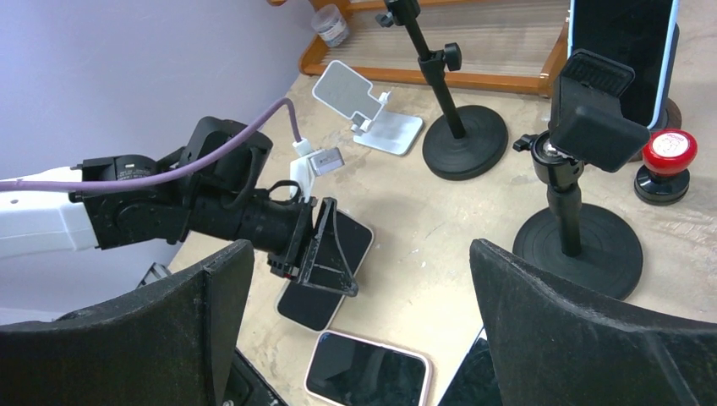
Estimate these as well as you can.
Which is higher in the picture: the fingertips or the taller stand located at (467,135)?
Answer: the taller stand located at (467,135)
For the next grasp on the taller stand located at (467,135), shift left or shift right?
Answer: right
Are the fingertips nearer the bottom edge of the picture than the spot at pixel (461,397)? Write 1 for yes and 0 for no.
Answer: 0
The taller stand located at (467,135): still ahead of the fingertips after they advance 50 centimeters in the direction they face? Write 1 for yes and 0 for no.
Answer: 0
